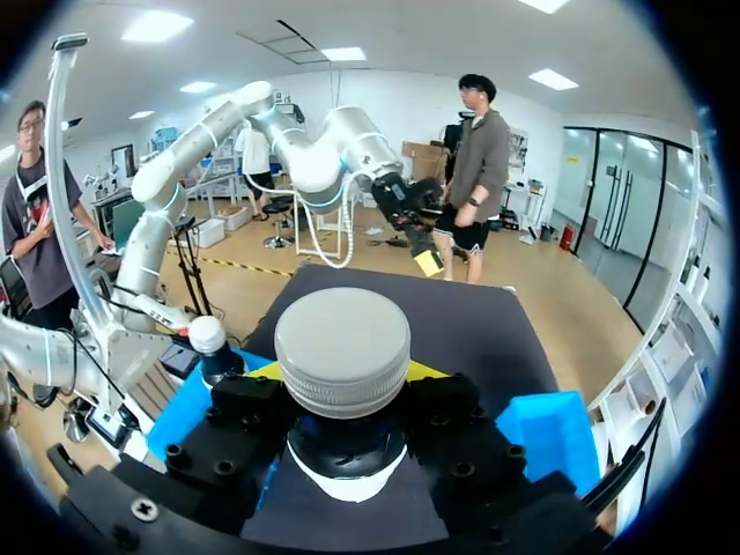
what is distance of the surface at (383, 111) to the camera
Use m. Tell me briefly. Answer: Close to 3.5m.
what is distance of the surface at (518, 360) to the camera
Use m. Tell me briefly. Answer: Close to 0.4m.
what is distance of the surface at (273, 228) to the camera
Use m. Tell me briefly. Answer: Close to 2.9m.
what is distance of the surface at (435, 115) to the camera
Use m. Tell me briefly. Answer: Close to 3.4m.
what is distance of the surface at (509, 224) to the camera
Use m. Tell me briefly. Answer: Close to 3.6m.
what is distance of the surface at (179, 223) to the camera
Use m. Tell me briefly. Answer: Close to 1.0m.
